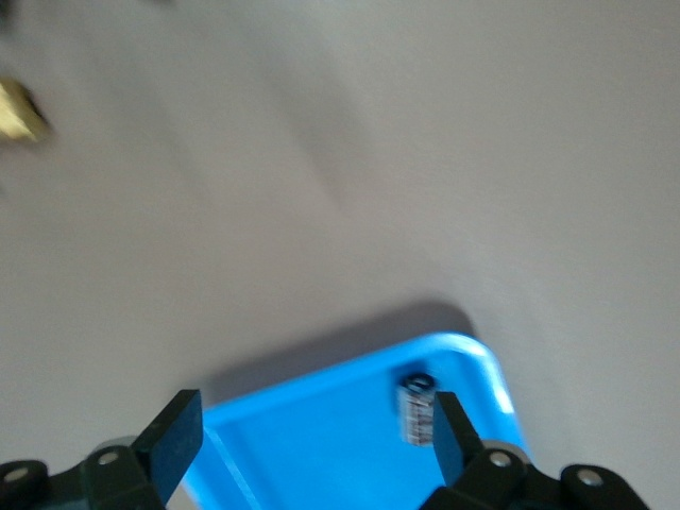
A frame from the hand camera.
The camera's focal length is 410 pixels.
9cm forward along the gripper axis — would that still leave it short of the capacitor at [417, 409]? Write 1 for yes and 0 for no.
1
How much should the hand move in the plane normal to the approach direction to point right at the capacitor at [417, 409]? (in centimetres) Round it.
Shift 6cm right and 6cm down.
